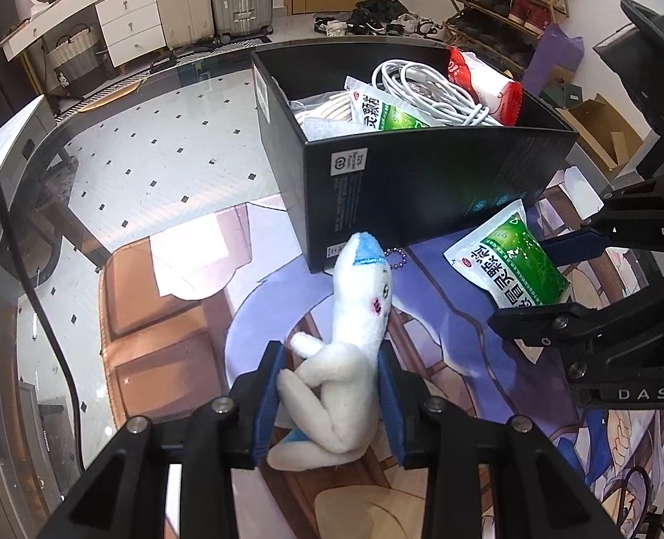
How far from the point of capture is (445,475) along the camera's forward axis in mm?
50

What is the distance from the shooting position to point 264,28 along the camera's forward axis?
1.284 meters

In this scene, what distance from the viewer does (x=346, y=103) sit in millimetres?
146

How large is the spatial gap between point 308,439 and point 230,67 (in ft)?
1.314

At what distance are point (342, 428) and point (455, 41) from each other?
2.063 metres

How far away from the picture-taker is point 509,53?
0.976 m

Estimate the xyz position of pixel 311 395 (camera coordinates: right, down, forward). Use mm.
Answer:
(-7, 44, 96)

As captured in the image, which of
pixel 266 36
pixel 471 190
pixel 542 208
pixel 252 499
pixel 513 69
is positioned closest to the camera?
pixel 252 499

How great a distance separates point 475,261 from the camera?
0.505 feet

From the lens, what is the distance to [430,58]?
0.171 metres

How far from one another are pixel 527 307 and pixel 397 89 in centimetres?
14.3

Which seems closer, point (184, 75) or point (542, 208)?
point (542, 208)

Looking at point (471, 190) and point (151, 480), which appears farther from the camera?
point (471, 190)

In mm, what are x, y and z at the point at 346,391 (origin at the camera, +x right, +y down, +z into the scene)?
(5, 42, 95)

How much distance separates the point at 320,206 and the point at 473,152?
0.231 feet

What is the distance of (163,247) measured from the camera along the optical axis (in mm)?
150

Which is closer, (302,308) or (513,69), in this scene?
(302,308)

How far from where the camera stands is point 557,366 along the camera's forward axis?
13.2 centimetres

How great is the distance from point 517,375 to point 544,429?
0.040m

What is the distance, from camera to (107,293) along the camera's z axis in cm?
13.4

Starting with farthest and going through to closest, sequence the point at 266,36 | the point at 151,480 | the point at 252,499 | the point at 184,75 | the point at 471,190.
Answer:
the point at 266,36 → the point at 184,75 → the point at 471,190 → the point at 252,499 → the point at 151,480

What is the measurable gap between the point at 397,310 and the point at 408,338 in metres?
0.015

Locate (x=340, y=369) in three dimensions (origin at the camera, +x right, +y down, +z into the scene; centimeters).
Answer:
(0.3, 3.4, 9.5)
